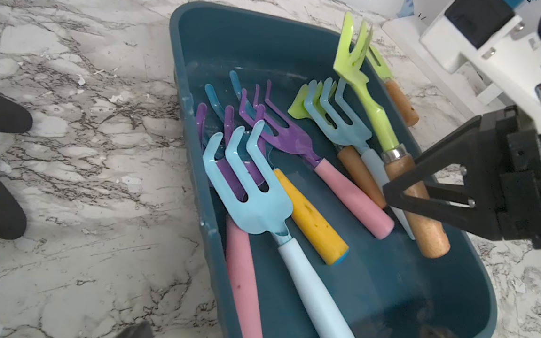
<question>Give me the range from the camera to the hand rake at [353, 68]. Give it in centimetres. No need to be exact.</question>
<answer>24 cm</answer>
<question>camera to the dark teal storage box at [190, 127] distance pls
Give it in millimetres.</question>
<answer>236 mm</answer>
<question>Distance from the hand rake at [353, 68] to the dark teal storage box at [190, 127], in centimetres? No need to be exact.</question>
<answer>13 cm</answer>
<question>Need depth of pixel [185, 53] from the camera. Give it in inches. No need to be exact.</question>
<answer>14 in</answer>
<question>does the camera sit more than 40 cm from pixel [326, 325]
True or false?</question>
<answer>False</answer>
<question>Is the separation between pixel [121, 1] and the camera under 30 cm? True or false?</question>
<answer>False</answer>
